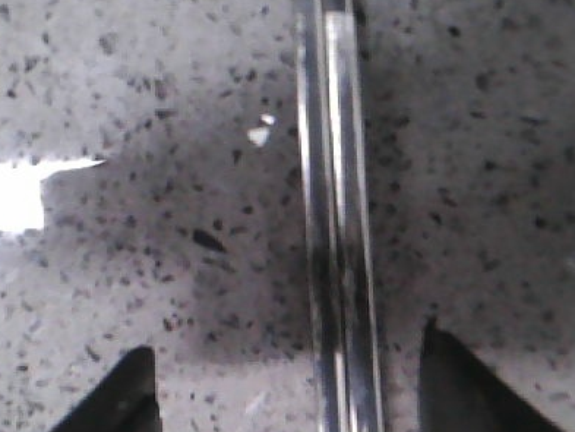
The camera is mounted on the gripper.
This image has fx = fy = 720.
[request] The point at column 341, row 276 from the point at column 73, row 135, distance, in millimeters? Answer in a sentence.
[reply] distance from the point at column 341, row 276 to the point at column 73, row 135 is roughly 56 millimeters
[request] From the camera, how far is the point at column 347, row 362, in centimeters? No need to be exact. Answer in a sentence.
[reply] Along the camera's viewing axis, the point at column 347, row 362 is 14 centimeters out.
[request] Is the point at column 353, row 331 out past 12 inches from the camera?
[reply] No.
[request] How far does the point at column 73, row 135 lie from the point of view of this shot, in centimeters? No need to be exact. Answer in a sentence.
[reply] From the viewpoint of this photo, the point at column 73, row 135 is 13 centimeters away.
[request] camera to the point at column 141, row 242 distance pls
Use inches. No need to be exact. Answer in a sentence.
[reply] The camera is separated from the point at column 141, row 242 by 5 inches.
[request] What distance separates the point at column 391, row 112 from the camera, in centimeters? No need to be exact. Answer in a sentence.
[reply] Along the camera's viewing axis, the point at column 391, row 112 is 13 centimeters out.
